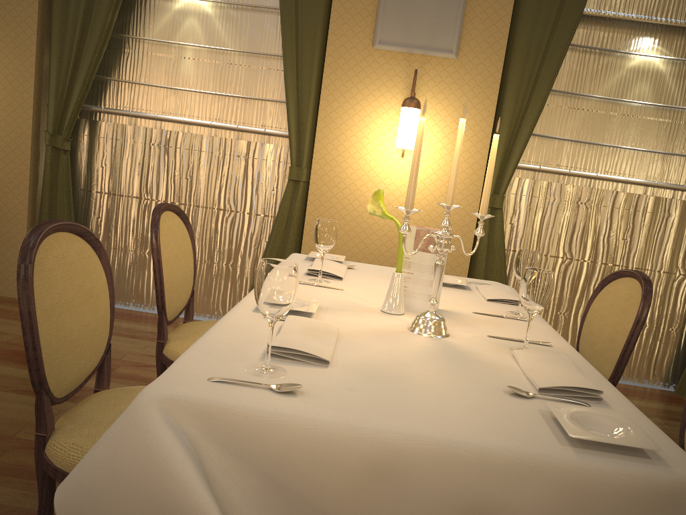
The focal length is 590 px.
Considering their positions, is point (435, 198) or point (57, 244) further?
point (435, 198)

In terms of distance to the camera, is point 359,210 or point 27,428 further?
point 359,210

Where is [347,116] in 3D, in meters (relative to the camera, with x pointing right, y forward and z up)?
(0.03, 3.71, 0.88)

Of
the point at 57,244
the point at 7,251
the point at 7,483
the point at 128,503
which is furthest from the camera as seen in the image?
the point at 7,251

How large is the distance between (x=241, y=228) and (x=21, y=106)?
1605 millimetres

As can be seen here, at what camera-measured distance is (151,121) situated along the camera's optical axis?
403 centimetres

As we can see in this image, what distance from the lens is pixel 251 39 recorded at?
391 cm

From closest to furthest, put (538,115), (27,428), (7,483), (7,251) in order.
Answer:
(7,483) < (27,428) < (538,115) < (7,251)

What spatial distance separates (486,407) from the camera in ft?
3.88

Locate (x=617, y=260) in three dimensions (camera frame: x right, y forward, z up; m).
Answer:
(1.81, 3.91, -0.02)

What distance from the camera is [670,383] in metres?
3.99

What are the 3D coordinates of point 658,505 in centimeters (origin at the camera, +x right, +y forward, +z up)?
(54, 101, -42)

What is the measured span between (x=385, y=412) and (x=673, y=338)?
357 centimetres

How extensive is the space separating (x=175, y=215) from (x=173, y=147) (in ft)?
5.93

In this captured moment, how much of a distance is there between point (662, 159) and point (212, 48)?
9.87 feet

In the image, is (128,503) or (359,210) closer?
(128,503)

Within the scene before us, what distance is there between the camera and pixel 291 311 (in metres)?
1.71

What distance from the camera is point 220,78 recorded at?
13.0 ft

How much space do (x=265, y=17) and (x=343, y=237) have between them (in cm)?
152

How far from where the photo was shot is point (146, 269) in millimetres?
4127

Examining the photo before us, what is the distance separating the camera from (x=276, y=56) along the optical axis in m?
3.91

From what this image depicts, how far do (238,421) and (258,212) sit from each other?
10.1 feet

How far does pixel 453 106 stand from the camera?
3.66m
